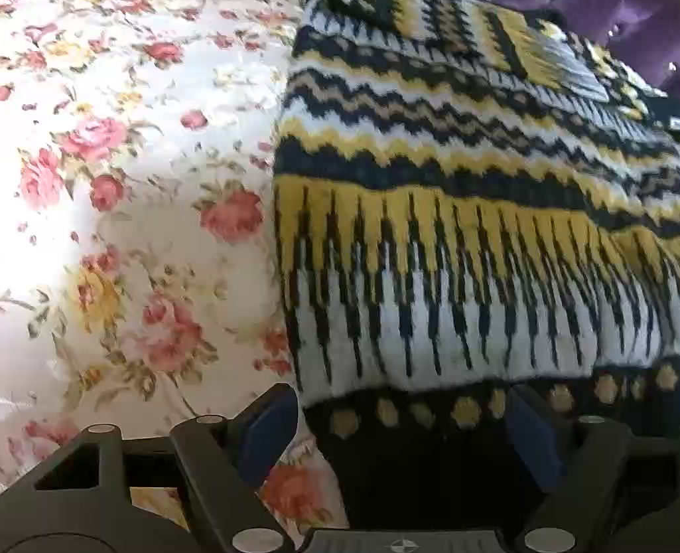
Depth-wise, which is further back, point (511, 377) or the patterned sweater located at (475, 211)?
Of the pair point (511, 377) and the patterned sweater located at (475, 211), the one farther out is the patterned sweater located at (475, 211).
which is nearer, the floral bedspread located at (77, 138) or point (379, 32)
Checking the floral bedspread located at (77, 138) against point (379, 32), the one with less depth is the floral bedspread located at (77, 138).
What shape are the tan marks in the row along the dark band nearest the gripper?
They are roughly round dots.
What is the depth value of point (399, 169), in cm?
In this image, the depth of point (399, 169) is roughly 21.3 centimeters.
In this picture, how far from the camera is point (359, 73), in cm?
In camera coordinates, point (359, 73) has a depth of 25.8 centimeters.
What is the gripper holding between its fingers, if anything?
Nothing; it isn't gripping anything
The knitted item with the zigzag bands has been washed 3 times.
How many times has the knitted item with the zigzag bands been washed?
3 times
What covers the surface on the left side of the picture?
A floral-print fabric
